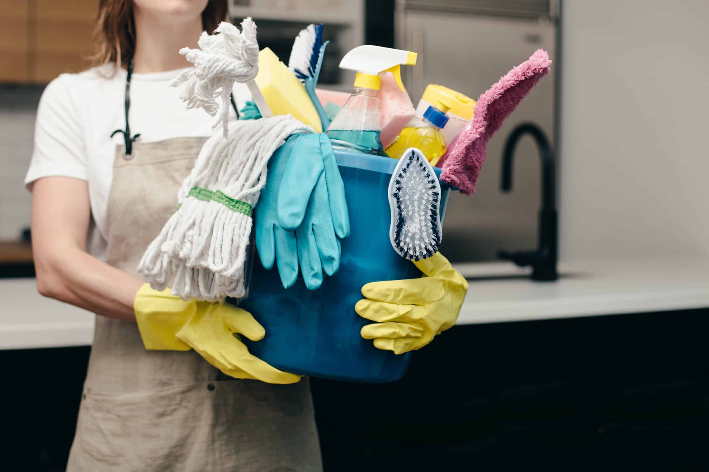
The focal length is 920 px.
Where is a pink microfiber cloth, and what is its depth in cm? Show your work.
Position in the image: (490, 121)
Opposite edges: (448, 183), (540, 49)
Span in pixels = sqrt((540 - 448)^2 + (183 - 49)^2) = 163 px
Physical span ≈ 21.1 cm
Depth = focal length * physical span / span in pixels = 920 * 21.1 / 163 = 119.1 cm
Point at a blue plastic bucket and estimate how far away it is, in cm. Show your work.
Position in the image: (332, 305)
Opposite edges: (300, 373), (392, 159)
Span in pixels = sqrt((392 - 300)^2 + (373 - 159)^2) = 233 px
Physical span ≈ 30.6 cm
Depth = focal length * physical span / span in pixels = 920 * 30.6 / 233 = 120.8 cm
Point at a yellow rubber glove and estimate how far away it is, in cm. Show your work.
Position in the image: (204, 333)
Opposite edges: (133, 302), (299, 375)
Span in pixels = sqrt((299 - 133)^2 + (375 - 302)^2) = 181 px
Physical span ≈ 25.9 cm
Depth = focal length * physical span / span in pixels = 920 * 25.9 / 181 = 131.6 cm
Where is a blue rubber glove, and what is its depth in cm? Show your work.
Position in the image: (302, 211)
Opposite edges: (306, 134), (306, 286)
Span in pixels = 286 - 134 = 152 px
Physical span ≈ 19.3 cm
Depth = focal length * physical span / span in pixels = 920 * 19.3 / 152 = 116.8 cm
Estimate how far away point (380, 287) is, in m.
1.211
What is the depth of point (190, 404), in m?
1.482
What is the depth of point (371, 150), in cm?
121.0
